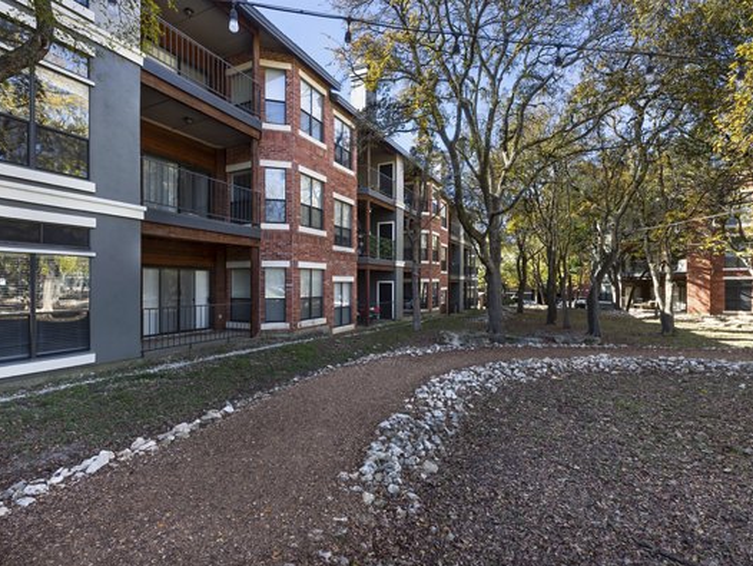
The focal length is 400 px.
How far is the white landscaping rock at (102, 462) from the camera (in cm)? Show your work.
Edges: (85, 472), (113, 452)
Real size ≈ 36.5 cm
Size in pixels = √((113 − 85)² + (472 − 452)²) = 34 px
Distance = focal length × real size / size in pixels = 400 × 36.5 / 34 = 429.4 cm
